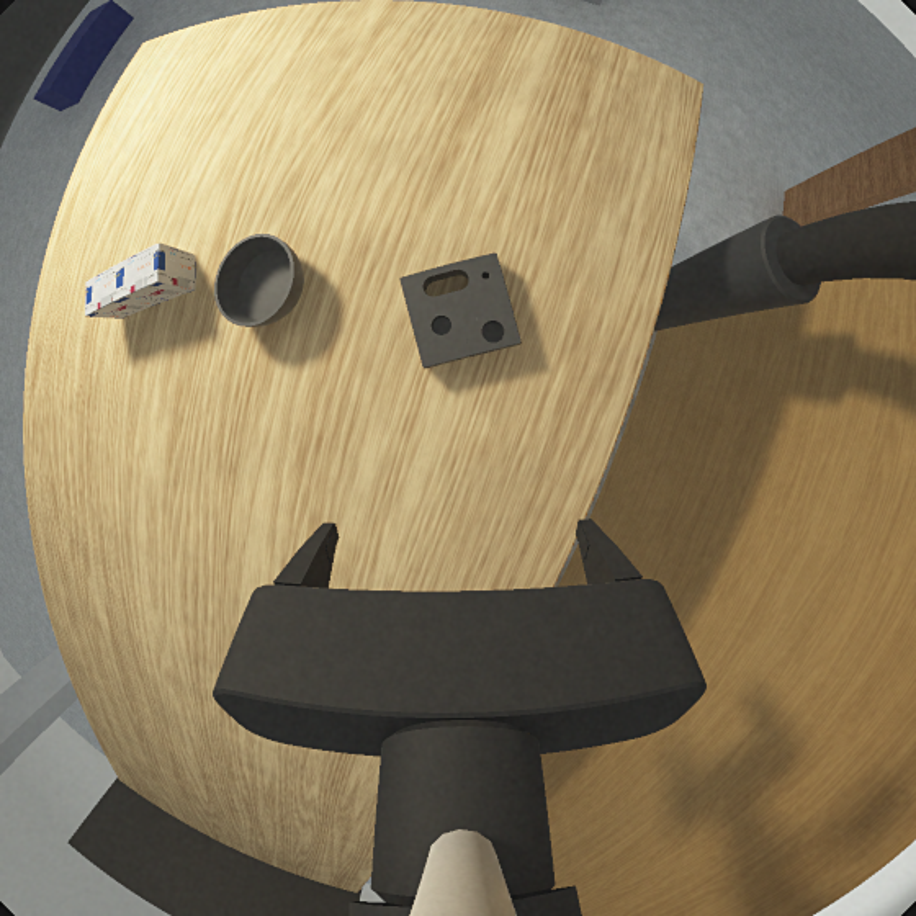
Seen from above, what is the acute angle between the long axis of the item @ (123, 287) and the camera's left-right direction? 4°
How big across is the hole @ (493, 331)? 17 mm
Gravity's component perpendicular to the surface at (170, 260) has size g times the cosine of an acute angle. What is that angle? 90°
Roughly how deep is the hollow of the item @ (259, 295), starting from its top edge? 28 mm
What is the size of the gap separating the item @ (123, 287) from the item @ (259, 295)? 51 mm
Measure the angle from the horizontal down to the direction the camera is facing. 78°
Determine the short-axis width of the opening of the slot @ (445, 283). 17 mm
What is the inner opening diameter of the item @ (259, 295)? 74 mm
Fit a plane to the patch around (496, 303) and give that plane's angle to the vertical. 90°
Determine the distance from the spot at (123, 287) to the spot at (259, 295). 144 mm
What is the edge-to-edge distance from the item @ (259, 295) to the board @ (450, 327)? 82 mm
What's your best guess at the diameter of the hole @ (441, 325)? 15 mm
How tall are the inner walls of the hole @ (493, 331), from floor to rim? 12 mm
